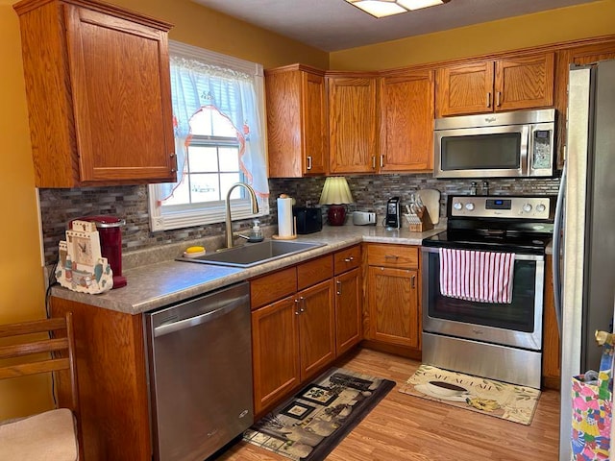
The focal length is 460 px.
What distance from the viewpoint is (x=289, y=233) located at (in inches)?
127

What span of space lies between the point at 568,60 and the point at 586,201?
1713 mm

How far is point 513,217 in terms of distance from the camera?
311 cm

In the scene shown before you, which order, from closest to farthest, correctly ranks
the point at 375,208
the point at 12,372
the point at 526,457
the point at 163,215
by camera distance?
the point at 12,372
the point at 526,457
the point at 163,215
the point at 375,208

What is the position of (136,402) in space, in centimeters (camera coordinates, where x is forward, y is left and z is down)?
(178, 66, 67)

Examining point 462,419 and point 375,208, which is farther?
point 375,208

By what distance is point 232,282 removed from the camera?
7.08ft

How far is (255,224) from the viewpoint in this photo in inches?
124

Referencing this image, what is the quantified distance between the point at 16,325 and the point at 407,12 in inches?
106

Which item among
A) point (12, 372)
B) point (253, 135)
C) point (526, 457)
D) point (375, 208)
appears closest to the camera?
point (12, 372)

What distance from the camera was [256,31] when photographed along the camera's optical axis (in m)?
3.22

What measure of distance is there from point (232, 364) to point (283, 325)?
0.44 metres

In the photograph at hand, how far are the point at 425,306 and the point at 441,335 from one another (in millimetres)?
217

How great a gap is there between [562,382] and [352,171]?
2192mm

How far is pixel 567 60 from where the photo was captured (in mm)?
2850

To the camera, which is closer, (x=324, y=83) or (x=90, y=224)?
(x=90, y=224)

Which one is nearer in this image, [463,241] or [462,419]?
[462,419]

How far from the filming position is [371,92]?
3.50 metres

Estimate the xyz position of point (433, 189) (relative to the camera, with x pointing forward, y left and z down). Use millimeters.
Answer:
(3576, -989, -320)

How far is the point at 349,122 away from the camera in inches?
138

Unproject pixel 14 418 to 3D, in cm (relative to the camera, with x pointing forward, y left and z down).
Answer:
(192, 123, 79)

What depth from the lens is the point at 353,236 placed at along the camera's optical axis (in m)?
3.22

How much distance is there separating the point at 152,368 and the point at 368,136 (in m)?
2.41
